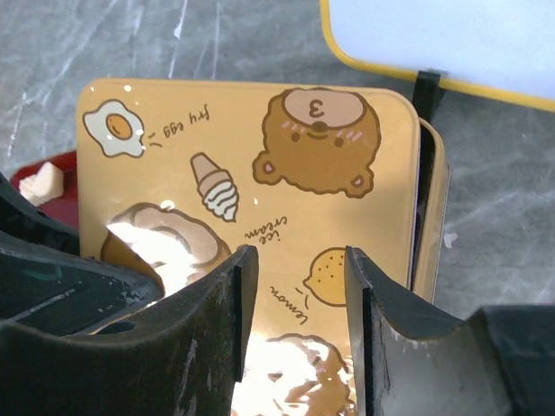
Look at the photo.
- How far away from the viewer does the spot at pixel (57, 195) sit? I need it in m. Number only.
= 0.407
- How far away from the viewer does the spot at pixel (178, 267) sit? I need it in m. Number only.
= 0.214
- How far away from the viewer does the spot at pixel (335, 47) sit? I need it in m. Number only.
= 0.256
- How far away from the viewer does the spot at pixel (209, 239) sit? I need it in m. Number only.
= 0.204
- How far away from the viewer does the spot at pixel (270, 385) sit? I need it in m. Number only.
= 0.201
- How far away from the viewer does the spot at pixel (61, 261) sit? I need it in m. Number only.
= 0.209
